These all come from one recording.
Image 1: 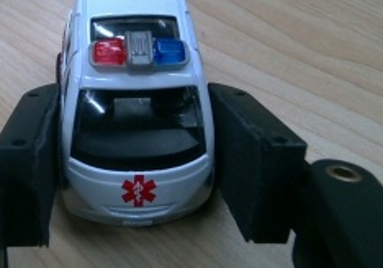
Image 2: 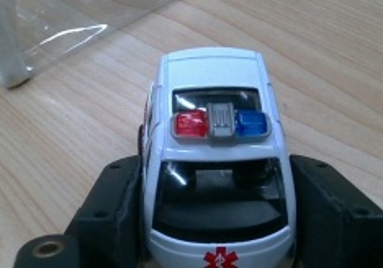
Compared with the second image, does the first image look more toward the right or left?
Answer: right
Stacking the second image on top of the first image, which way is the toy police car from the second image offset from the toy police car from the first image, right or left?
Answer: right
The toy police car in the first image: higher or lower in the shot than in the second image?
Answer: higher
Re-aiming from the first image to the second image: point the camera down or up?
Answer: up
